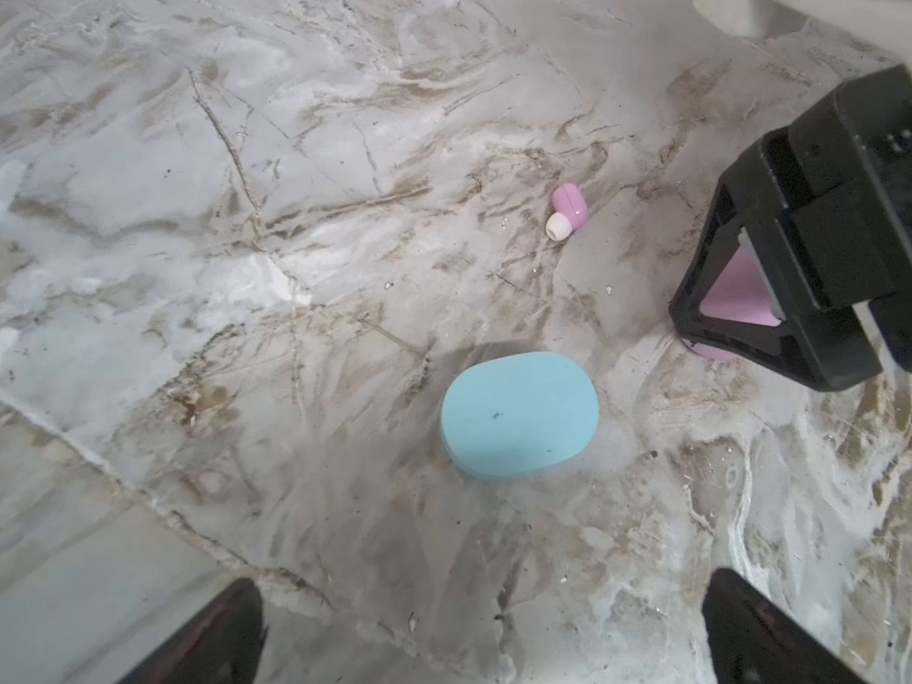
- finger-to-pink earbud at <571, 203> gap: 171 mm.
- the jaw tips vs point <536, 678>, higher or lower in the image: Higher.
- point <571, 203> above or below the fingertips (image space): Above.
